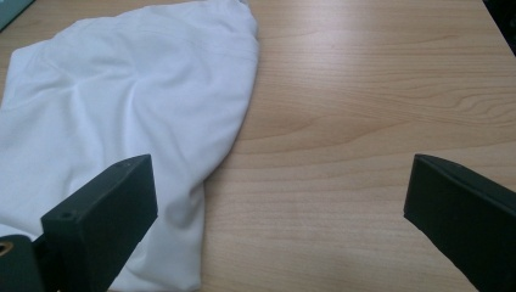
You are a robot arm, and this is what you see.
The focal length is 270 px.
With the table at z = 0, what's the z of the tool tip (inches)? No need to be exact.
2 in

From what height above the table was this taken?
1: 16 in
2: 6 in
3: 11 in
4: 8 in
2

